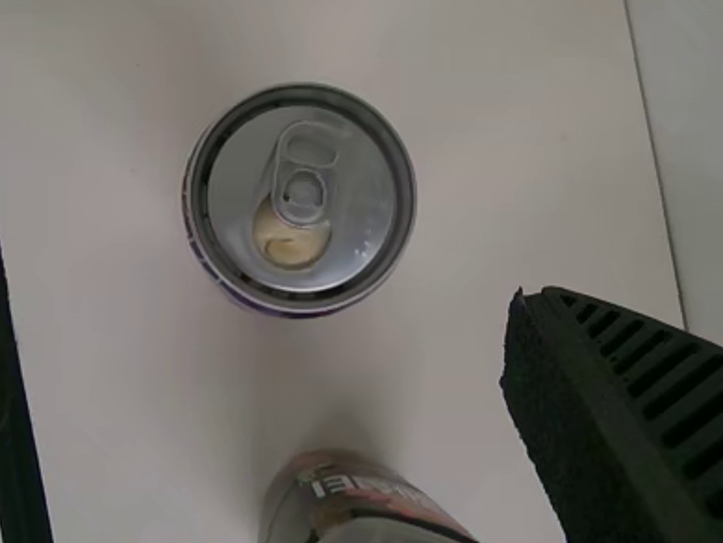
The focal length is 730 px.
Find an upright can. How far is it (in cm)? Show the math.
Position in the image: (355, 219)
Edges: (217, 282), (382, 117)
Size in the image = √((382 − 217)² + (282 − 117)²) = 233 px
Real size ≈ 5.5 cm
Depth = focal length × real size ÷ size in the image = 730 × 5.5 ÷ 233 = 17.2 cm
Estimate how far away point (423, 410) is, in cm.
32.7
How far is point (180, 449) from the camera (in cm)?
31.3
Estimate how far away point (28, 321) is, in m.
0.307
